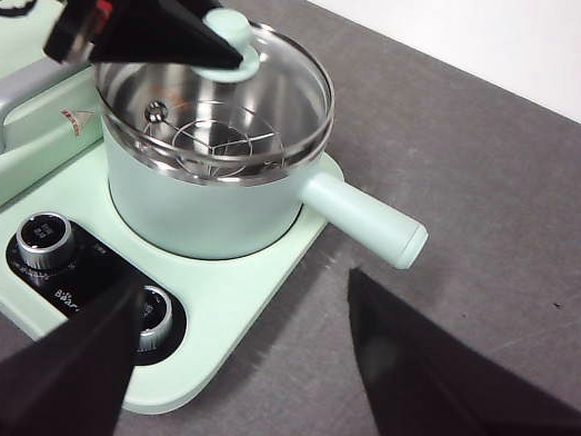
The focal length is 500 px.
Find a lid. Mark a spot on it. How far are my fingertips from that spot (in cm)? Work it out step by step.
Where the fingertips would meet: pixel (249, 287), depth ≈ 12.3 cm
Lid: pixel (193, 124), depth ≈ 38.8 cm
Forward = object depth - fingertip depth = 38.8 - 12.3 = 26.5 cm
Right of the fingertips ≈ -4.1 cm
Down from the fingertips ≈ -6.3 cm
Distance = sqrt(forward^2 + right^2 + down^2) = sqrt(26.5^2 + (-4.1)^2 + (-6.3)^2) = 27.5 cm
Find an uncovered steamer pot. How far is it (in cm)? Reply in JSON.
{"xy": [176, 174], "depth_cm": 28.8}
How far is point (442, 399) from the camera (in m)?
0.075
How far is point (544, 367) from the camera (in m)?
0.388
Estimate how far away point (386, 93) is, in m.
0.608
